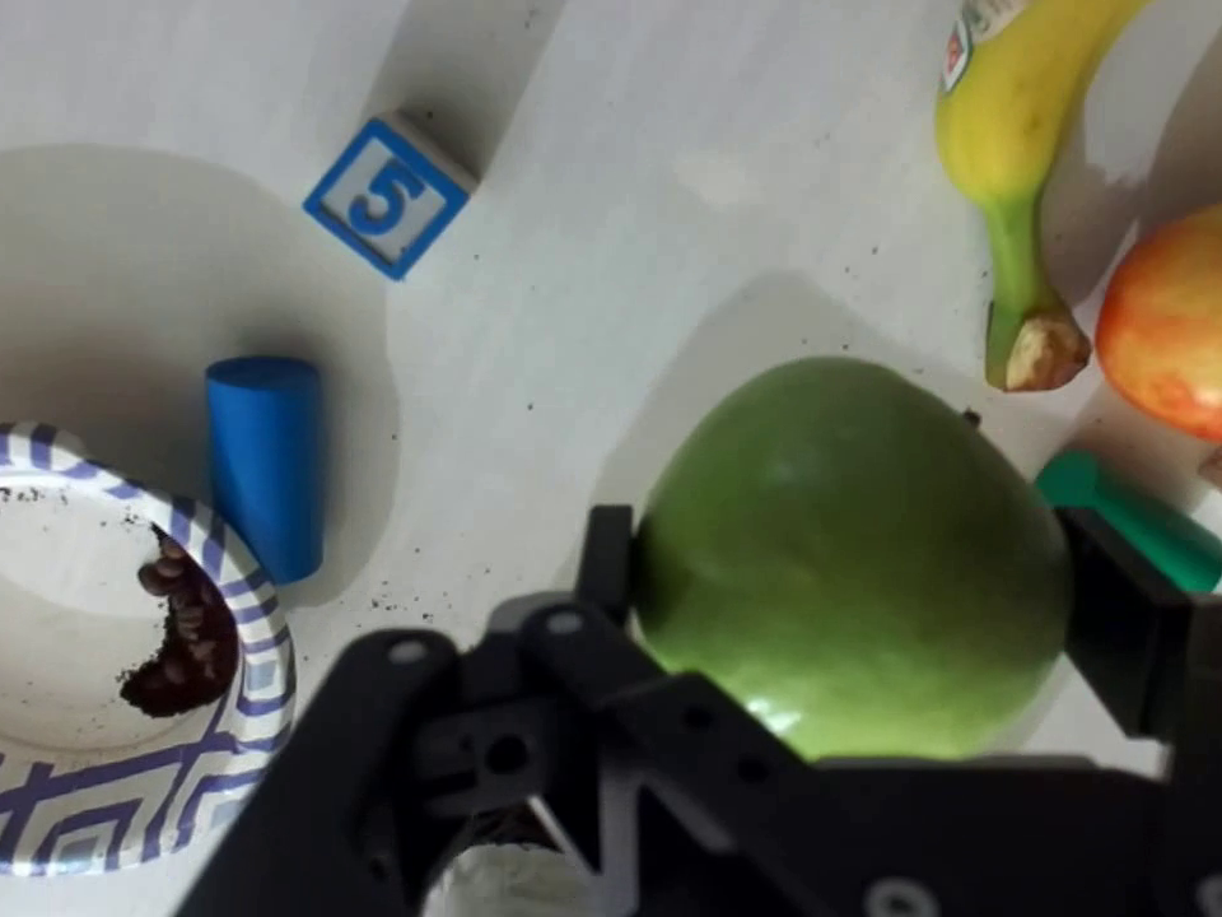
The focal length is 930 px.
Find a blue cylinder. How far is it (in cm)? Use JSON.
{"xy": [270, 473], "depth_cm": 25.7}
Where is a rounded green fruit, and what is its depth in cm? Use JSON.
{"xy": [847, 587], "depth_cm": 13.7}
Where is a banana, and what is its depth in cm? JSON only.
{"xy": [996, 142], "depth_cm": 23.9}
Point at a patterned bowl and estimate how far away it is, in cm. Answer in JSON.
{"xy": [35, 669], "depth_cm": 29.9}
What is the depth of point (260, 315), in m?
0.267
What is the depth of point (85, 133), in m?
0.246
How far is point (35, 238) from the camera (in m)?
0.254
